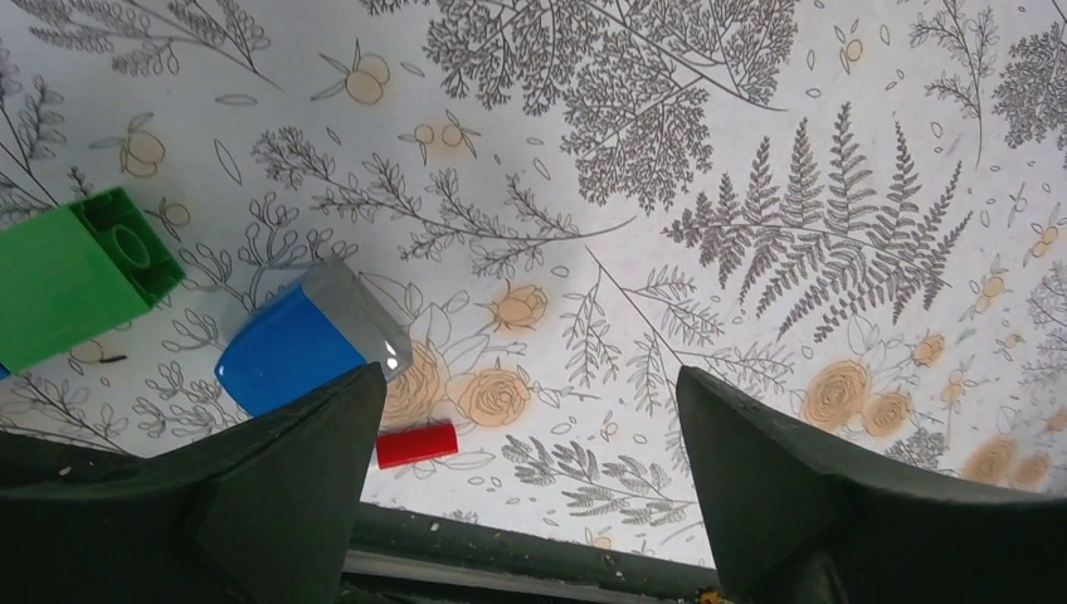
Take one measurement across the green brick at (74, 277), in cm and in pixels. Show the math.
Actual size ≈ 3.2 cm
Edges: (46, 213), (99, 334)
Apparent size = √((99 − 46)² + (334 − 213)²) = 132 px
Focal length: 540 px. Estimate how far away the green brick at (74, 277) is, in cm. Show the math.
Distance from the camera = focal length × actual size ÷ apparent size = 540 × 3.2 ÷ 132 = 13.1 cm
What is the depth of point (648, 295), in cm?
22.0
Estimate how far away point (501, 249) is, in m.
0.197
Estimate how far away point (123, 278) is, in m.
0.139
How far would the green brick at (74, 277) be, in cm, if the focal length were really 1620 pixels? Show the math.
Distance from the camera = focal length × actual size ÷ apparent size = 1620 × 3.2 ÷ 132 = 39.3 cm
